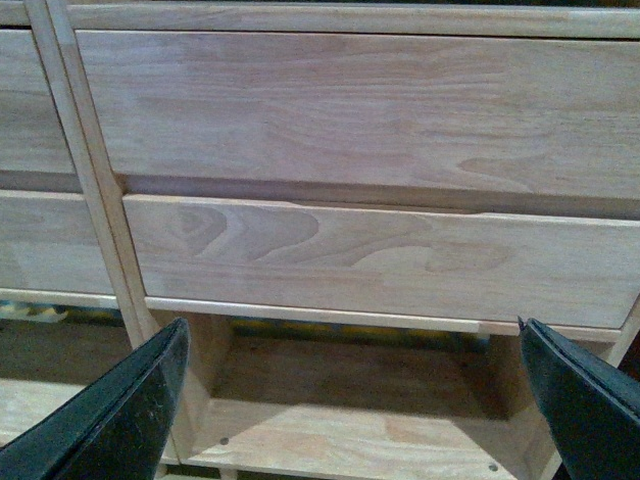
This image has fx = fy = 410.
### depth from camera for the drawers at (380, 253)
42.1 centimeters

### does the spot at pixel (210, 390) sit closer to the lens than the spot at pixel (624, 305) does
nope

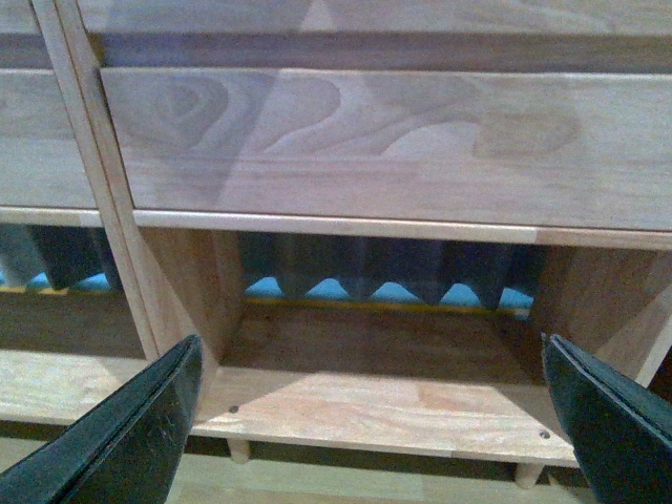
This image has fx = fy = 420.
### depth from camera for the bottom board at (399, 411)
63.0 centimeters

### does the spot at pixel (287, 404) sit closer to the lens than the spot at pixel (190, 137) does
nope

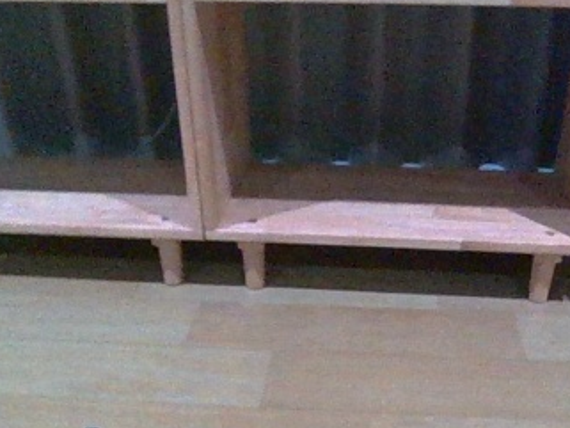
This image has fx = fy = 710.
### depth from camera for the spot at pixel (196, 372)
96.7 centimeters

